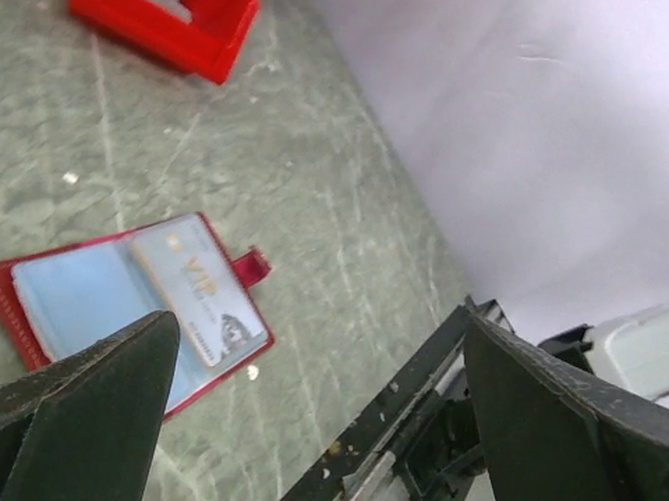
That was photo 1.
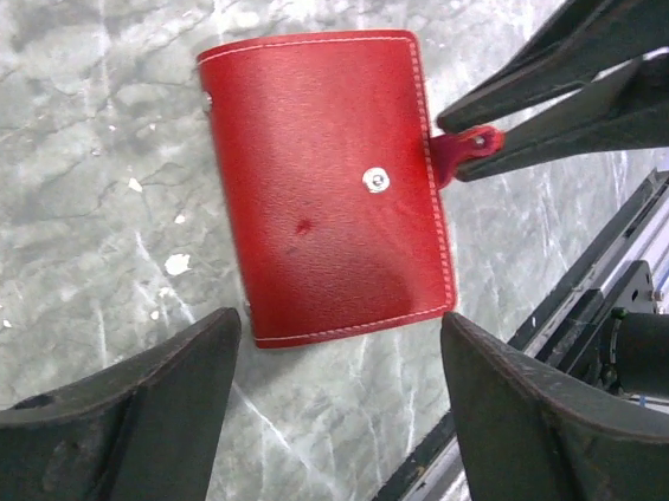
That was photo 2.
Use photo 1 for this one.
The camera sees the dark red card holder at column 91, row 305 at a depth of 26.9 centimetres.
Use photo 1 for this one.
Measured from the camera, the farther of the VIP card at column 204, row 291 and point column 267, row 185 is point column 267, row 185.
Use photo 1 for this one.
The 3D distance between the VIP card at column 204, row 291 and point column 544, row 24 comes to 52.9 centimetres.
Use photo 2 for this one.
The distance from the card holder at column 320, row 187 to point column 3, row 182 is 9.2 centimetres.
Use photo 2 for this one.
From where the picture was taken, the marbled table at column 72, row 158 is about 14.1 centimetres away.
